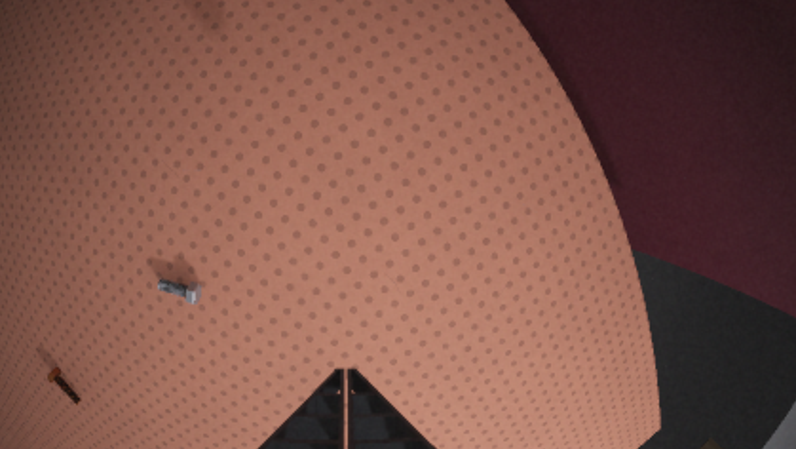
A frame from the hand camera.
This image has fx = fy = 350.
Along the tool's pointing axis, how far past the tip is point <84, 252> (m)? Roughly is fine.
0.08
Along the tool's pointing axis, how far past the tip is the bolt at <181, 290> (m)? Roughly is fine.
0.08
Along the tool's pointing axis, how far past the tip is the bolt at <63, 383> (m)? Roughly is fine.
0.08
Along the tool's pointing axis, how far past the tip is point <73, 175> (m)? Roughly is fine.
0.08
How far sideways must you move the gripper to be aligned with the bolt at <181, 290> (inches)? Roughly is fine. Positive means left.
4
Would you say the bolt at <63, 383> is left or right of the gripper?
left
